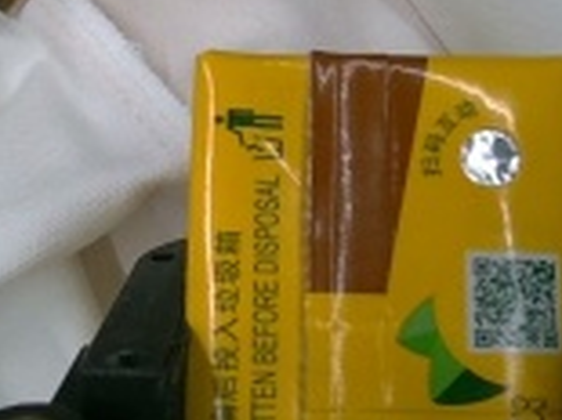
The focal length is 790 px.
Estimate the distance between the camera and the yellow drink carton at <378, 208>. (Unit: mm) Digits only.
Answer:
71
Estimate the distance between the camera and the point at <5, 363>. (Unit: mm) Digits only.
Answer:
168
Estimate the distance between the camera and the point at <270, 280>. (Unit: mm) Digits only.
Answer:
71
